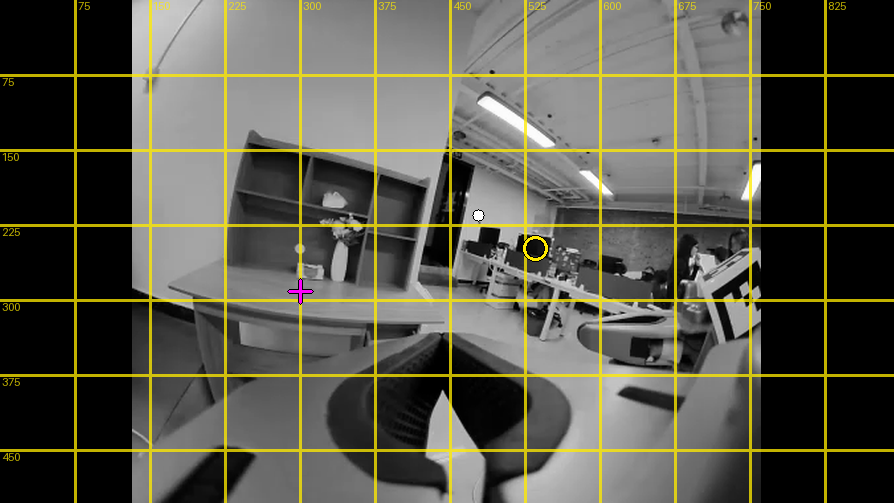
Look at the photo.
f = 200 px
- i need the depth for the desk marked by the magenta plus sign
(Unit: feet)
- 2.2 feet, roughly.
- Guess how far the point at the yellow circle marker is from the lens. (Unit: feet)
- Roughly 9.0 feet from the viewpoint.
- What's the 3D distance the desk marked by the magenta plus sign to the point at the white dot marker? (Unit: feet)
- That's roughly 13.5 feet.
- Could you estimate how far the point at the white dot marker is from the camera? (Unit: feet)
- Looks like 14.6 feet.
